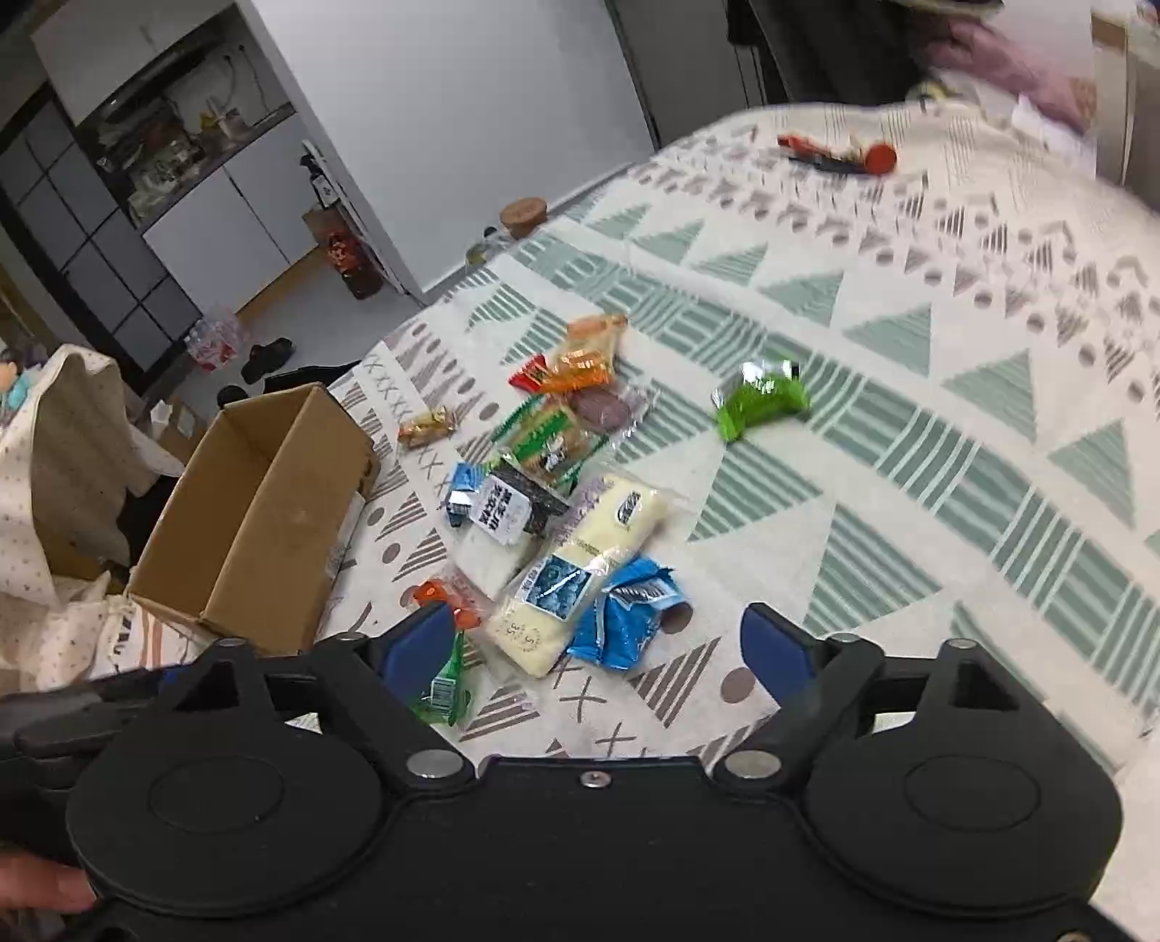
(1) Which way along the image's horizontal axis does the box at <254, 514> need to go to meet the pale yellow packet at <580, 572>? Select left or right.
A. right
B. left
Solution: A.
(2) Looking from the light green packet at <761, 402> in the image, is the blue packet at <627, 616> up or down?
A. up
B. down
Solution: B.
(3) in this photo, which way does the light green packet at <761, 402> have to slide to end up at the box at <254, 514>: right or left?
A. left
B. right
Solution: A.
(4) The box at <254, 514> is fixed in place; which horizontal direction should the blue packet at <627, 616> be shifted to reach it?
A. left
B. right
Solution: A.
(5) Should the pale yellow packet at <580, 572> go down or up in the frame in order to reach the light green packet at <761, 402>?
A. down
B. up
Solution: B.
